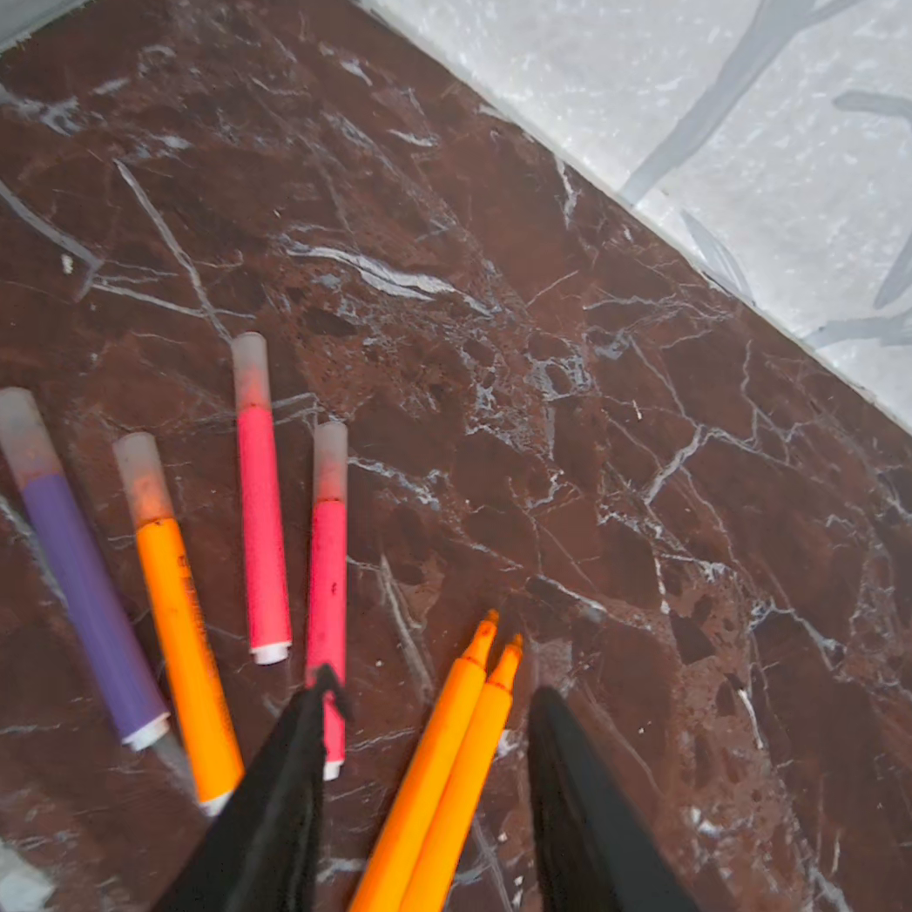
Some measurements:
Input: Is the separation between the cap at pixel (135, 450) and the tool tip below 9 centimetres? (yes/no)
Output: No.
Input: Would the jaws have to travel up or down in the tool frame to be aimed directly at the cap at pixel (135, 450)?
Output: Down.
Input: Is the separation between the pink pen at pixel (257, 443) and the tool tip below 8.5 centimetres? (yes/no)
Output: No.
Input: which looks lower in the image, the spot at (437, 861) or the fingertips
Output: The spot at (437, 861).
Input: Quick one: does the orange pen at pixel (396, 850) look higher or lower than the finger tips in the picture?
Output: Lower.
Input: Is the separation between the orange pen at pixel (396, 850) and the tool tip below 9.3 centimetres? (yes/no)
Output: No.
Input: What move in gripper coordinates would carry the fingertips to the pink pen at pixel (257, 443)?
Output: Left: 7.1 centimetres / down: 4.7 centimetres / forward: 15.8 centimetres.
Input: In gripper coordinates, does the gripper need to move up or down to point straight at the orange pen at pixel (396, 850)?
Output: Down.
